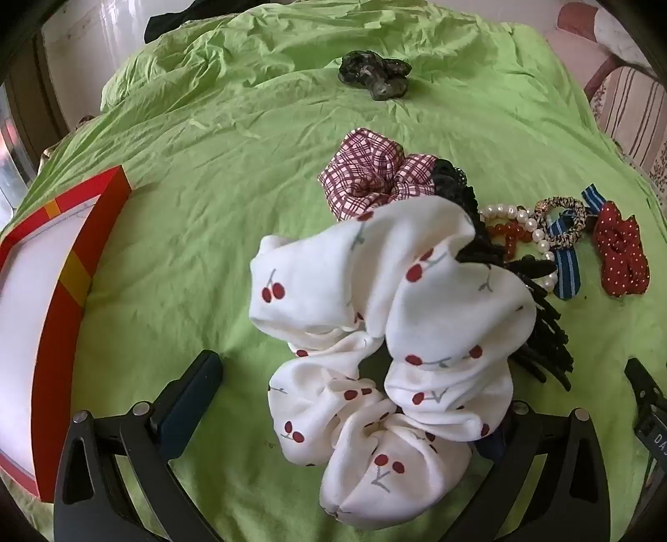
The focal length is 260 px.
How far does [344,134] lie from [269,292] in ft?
0.60

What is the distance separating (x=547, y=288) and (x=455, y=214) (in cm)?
12.1

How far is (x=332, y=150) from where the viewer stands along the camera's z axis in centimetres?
18.2

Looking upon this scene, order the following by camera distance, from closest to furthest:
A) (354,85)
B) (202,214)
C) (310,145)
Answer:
(202,214) → (310,145) → (354,85)

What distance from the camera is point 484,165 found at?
0.20 m

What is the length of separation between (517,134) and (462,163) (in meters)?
0.22

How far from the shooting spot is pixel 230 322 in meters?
0.10

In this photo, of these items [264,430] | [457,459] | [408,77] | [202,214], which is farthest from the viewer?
[408,77]

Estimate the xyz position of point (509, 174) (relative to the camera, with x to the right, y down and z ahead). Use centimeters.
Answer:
(18.2, -10.6, 19.9)

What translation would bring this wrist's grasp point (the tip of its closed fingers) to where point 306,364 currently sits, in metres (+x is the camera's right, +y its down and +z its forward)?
(-0.007, -0.010, -0.059)

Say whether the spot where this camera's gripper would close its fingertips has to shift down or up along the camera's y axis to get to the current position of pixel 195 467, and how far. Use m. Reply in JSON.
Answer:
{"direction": "down", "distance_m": 0.035}

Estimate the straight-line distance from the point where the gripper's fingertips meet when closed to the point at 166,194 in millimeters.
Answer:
153

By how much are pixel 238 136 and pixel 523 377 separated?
273 millimetres

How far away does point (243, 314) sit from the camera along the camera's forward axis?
105 millimetres

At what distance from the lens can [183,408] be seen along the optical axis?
2.60 inches

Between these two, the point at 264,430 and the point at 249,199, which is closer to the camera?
the point at 264,430

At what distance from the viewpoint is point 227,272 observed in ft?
0.38

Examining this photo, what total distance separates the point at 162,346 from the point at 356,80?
0.35 meters

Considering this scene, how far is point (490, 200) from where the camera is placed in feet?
0.56

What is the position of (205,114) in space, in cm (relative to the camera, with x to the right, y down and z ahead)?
(-15.2, -19.9, 23.6)

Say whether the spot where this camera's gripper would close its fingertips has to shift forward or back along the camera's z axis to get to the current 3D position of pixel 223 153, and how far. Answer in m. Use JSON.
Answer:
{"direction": "forward", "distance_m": 0.049}

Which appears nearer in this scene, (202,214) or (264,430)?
(264,430)

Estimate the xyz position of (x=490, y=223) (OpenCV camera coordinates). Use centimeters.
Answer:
(11.1, -3.9, 15.2)

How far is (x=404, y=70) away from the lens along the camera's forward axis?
24.7cm

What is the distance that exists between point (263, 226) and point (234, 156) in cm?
8.9

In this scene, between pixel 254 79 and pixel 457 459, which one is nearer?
pixel 457 459

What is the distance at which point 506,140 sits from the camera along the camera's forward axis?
253 millimetres
